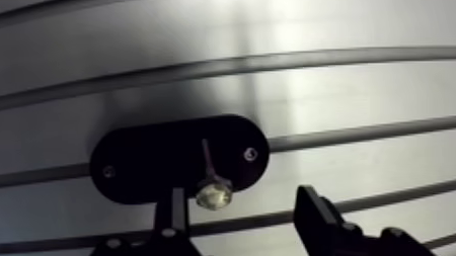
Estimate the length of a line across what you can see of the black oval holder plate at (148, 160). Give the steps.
Real span ≈ 10.4 cm
Edge pixels: (90, 171), (269, 148)
Span in the image = √((269 − 90)² + (171 − 148)²) = 180 px
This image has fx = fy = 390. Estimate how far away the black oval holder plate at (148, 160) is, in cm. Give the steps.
Depth = focal length × real span / span in the image = 390 × 10.4 / 180 = 22.5 cm
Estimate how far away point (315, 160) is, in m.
0.232
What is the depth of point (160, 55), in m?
0.211
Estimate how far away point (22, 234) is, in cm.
24.7
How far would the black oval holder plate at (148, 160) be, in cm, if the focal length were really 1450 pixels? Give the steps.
Depth = focal length × real span / span in the image = 1450 × 10.4 / 180 = 83.8 cm
